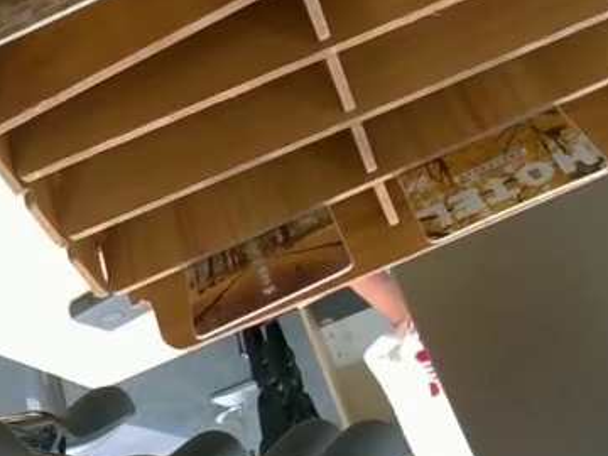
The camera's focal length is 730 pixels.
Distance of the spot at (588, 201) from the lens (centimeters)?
around 35.8 cm

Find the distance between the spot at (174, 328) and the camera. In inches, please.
around 10.1 in

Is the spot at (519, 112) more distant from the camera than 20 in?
no

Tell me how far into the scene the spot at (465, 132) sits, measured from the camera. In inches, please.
around 9.4 in

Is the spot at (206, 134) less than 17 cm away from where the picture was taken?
no

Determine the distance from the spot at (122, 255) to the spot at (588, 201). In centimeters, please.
around 22.4 cm

